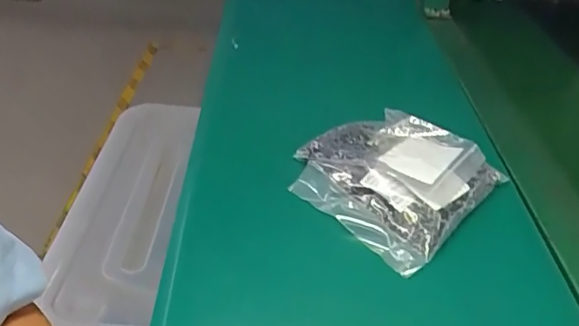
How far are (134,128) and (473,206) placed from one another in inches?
31.45

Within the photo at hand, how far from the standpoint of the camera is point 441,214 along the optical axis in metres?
0.417

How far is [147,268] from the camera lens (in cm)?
82.7

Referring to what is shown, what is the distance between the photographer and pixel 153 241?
33.56 inches

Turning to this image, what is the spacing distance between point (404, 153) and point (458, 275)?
0.360 feet

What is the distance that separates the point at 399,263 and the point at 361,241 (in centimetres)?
3.7

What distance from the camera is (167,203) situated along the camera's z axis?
942mm

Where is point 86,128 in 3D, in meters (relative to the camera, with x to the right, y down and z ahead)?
(-0.683, -0.116, 1.758)

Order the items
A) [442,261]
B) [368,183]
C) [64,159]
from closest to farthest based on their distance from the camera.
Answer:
1. [442,261]
2. [368,183]
3. [64,159]

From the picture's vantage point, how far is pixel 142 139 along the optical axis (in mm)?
1051

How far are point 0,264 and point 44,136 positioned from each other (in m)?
1.605

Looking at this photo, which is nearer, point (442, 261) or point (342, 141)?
point (442, 261)

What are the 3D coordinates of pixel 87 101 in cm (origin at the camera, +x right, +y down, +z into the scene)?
(-68.2, -20.8, 176.4)

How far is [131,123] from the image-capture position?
109.8cm

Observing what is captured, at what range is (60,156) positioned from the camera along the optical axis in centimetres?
175.0

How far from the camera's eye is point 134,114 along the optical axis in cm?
110.0

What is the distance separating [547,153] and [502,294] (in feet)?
2.316

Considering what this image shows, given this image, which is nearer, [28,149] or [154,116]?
[154,116]

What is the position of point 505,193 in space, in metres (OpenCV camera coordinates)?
(0.196, 0.028, 0.475)

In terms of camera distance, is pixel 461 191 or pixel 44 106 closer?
pixel 461 191

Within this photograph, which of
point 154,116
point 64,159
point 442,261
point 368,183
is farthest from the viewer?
point 64,159

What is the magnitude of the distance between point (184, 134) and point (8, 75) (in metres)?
1.147

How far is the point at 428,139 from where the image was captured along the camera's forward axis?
0.465 metres
